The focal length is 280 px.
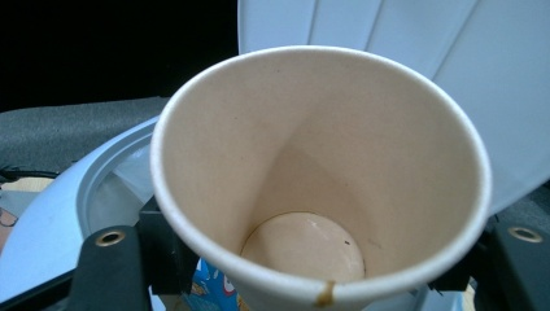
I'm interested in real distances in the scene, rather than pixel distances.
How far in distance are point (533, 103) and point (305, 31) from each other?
0.336ft

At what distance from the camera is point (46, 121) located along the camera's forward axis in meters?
1.231

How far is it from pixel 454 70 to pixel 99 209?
185 mm

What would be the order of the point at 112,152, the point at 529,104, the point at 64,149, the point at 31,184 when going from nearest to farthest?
the point at 529,104, the point at 112,152, the point at 31,184, the point at 64,149

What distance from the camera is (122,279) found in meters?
0.054

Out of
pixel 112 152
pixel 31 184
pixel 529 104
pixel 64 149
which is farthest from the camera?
pixel 64 149

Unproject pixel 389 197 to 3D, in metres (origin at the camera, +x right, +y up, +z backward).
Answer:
(0.039, -0.015, -0.096)

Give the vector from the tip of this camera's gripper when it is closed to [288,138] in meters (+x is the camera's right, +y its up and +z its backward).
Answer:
(-0.003, 0.014, -0.002)

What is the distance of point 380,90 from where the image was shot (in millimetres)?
87

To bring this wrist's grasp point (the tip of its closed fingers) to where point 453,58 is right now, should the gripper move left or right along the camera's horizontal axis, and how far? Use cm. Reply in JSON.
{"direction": "right", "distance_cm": 5.9}

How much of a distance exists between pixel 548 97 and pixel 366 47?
0.068 m

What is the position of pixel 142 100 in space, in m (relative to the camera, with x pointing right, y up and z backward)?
(-0.651, 0.270, -1.381)

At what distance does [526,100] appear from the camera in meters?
0.095

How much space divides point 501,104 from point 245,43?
0.145m

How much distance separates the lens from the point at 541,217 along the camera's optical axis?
4.289 feet

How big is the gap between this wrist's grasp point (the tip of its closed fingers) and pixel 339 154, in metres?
0.019

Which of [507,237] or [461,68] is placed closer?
[507,237]

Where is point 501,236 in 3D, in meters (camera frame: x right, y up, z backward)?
(0.051, -0.018, -0.063)

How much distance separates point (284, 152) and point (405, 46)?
0.067m

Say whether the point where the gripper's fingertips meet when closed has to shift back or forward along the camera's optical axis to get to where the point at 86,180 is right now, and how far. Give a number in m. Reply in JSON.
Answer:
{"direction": "forward", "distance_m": 0.033}

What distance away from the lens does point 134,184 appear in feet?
0.592

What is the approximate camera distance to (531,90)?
0.093 m

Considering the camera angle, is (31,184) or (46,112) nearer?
(31,184)

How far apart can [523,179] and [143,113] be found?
1419mm

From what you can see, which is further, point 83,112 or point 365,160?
point 83,112

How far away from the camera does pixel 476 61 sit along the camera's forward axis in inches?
3.98

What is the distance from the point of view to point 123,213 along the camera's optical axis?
6.98 inches
